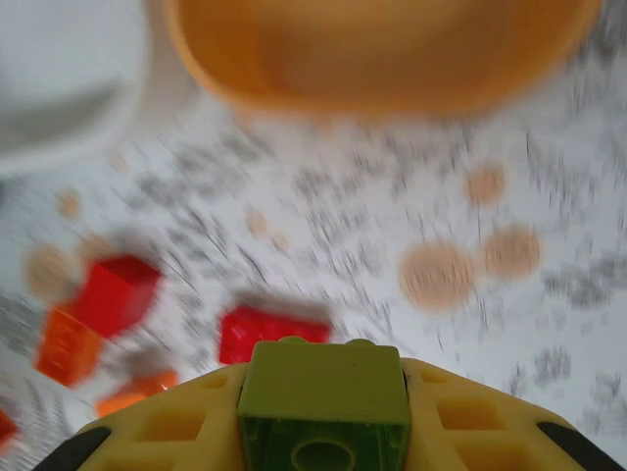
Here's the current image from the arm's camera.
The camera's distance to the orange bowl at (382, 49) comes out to 7.9in.
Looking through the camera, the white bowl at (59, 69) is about 9.6in away.
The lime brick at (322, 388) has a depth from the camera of 2.9in.
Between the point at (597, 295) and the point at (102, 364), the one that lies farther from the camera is the point at (102, 364).
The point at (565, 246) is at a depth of 7.7in.
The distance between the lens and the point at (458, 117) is 7.8in.
